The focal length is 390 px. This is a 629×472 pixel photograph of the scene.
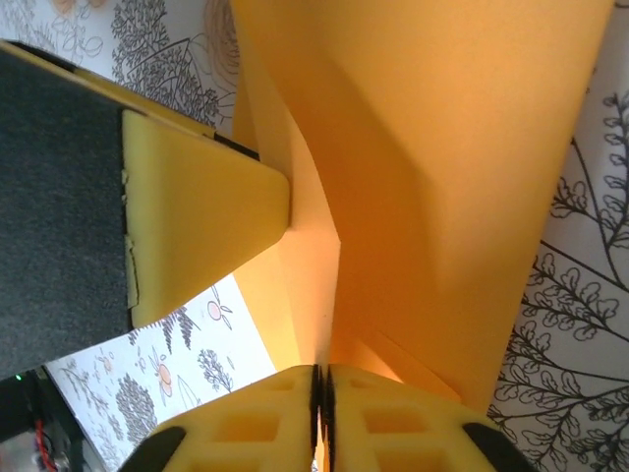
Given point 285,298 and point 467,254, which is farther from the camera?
point 285,298

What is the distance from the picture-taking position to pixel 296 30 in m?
0.099

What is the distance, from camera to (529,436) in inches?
3.22

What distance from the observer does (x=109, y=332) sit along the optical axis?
0.063 metres

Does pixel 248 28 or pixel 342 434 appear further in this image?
pixel 248 28

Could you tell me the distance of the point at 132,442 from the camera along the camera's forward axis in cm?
24.3

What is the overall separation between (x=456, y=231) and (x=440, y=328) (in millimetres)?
23

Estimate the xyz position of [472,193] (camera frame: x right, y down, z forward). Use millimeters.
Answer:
(32, -9, 78)

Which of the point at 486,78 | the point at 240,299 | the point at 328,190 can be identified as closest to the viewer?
the point at 486,78

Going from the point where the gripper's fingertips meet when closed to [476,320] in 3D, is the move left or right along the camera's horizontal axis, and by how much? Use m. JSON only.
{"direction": "right", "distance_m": 0.033}

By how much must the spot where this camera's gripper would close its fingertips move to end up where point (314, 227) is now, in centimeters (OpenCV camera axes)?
(-0.2, -3.8, 0.5)

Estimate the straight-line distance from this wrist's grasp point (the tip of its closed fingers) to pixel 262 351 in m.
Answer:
0.049

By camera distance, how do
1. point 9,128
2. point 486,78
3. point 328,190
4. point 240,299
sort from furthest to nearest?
1. point 240,299
2. point 328,190
3. point 486,78
4. point 9,128

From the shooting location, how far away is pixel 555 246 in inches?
2.86

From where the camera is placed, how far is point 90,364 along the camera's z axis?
27.0 centimetres

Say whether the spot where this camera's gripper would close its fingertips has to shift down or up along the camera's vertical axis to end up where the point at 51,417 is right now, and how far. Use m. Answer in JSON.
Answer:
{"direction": "down", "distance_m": 0.126}

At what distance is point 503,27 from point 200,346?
0.154m

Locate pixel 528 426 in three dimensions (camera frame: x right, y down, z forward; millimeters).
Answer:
(45, 41, 82)

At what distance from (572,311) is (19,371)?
0.097 m

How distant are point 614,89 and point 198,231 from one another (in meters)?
0.074

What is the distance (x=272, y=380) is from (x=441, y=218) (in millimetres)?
50

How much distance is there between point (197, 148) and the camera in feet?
0.207

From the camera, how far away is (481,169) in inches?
3.00

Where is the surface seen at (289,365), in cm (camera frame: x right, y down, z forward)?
(-0.9, 4.3, 12.6)

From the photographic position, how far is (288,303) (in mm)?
119

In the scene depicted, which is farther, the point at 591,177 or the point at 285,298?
the point at 285,298
